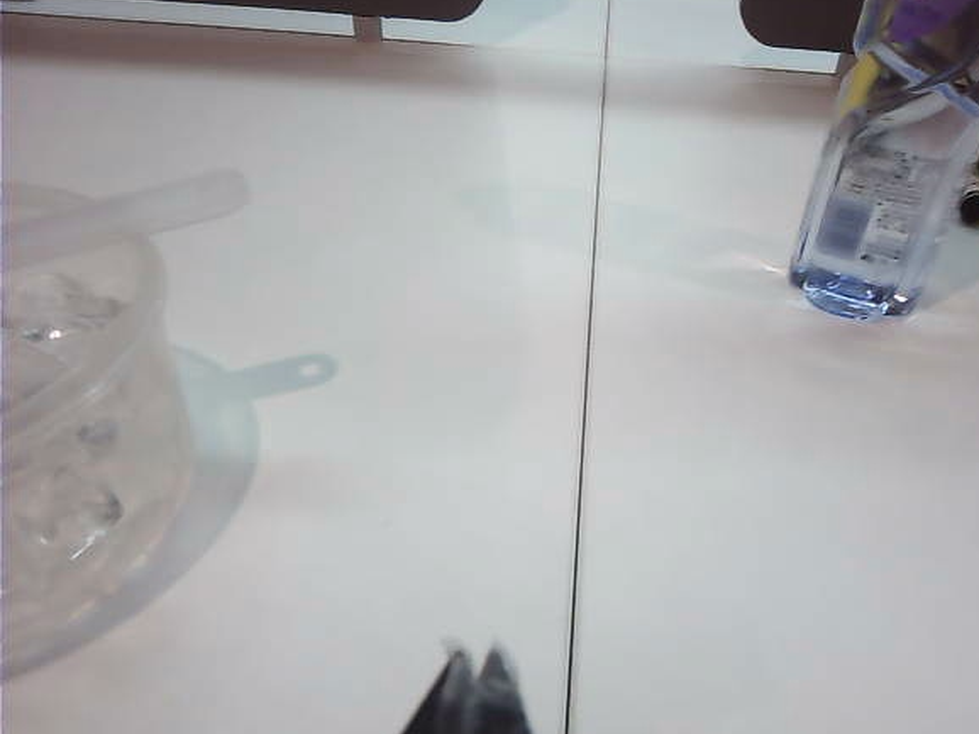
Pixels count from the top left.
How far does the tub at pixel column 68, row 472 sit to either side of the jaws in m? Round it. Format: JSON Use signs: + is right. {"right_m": -0.12}
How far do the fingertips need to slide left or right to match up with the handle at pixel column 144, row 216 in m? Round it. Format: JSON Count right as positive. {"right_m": -0.21}
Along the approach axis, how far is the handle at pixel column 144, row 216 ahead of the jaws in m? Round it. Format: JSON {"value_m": 0.31}
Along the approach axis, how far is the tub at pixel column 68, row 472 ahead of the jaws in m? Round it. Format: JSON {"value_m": 0.10}
